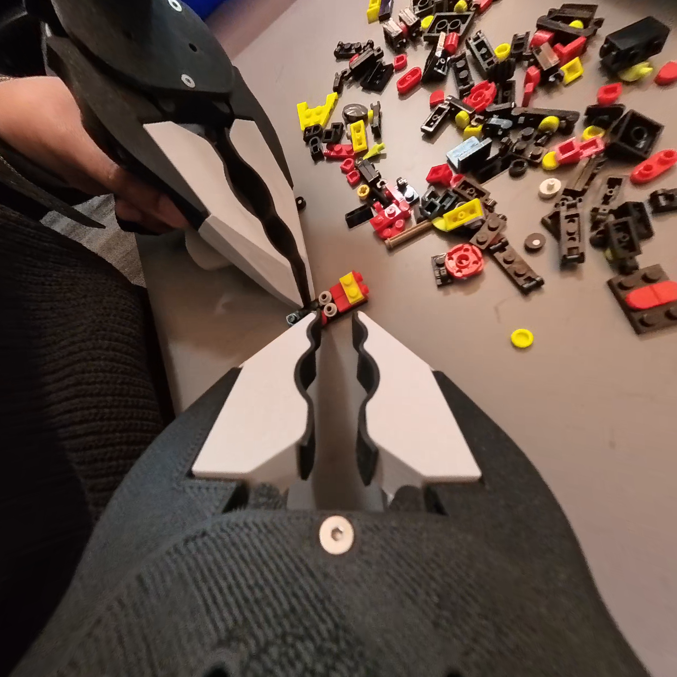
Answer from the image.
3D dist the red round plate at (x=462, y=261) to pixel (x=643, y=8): 6 inches
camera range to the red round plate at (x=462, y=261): 5 inches
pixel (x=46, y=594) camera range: 5 inches
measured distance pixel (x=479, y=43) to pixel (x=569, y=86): 2 inches
